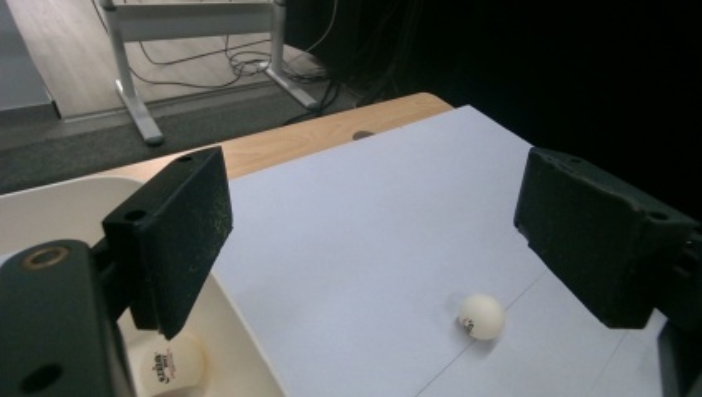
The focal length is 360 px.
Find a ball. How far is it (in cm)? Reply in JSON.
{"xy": [479, 316], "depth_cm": 31.3}
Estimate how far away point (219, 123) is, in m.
1.686
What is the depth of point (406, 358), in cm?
30.6
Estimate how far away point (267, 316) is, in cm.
31.0
